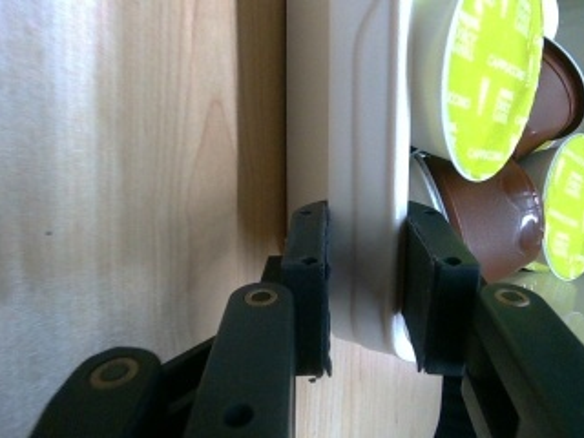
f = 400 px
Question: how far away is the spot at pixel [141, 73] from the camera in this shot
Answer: approximately 95 millimeters

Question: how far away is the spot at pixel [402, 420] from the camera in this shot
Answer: approximately 359 millimeters

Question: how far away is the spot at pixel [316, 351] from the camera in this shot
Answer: approximately 77 millimeters

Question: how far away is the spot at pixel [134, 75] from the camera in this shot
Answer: approximately 93 millimeters

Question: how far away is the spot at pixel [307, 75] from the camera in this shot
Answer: approximately 114 millimeters

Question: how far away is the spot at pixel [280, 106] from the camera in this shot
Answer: approximately 140 millimeters

